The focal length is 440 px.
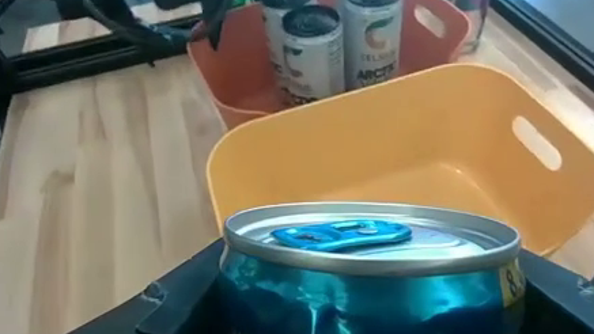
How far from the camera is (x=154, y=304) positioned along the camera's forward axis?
68mm

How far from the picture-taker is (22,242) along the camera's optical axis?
0.463 m

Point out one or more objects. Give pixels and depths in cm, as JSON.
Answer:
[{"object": "blue can", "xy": [366, 327], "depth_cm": 6.4}]

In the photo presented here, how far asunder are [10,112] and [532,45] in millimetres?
724

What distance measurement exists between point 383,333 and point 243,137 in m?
0.316

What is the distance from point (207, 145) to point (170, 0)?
0.627 feet

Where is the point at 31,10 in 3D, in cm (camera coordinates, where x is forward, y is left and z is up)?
(228.5, 132.8, 78.9)

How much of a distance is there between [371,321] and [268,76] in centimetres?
54.0

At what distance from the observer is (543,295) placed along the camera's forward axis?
6.8 centimetres

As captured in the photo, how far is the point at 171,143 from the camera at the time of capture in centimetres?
54.1

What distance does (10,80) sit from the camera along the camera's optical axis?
63.0 cm

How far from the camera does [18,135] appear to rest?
1.910ft

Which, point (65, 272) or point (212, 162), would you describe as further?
point (65, 272)

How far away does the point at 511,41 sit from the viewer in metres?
0.611

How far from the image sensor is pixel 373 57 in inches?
17.51

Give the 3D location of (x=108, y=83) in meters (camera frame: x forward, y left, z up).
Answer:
(0.642, 0.267, 0.118)

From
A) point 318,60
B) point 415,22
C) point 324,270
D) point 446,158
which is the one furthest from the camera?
point 415,22

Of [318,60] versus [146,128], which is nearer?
[318,60]
